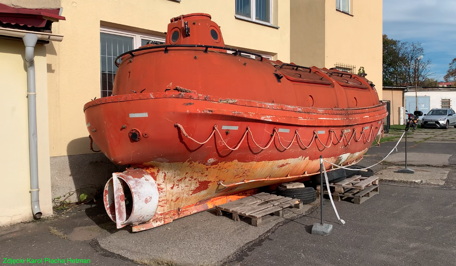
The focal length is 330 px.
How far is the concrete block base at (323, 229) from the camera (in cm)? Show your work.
Endpoints: (311, 228), (331, 230)
True size ≈ 23.8 cm
Size in the image = √((331 - 311)² + (230 - 228)²) = 20 px
Distance from the camera = focal length · true size / size in the image = 330 · 23.8 / 20 = 392.7 cm
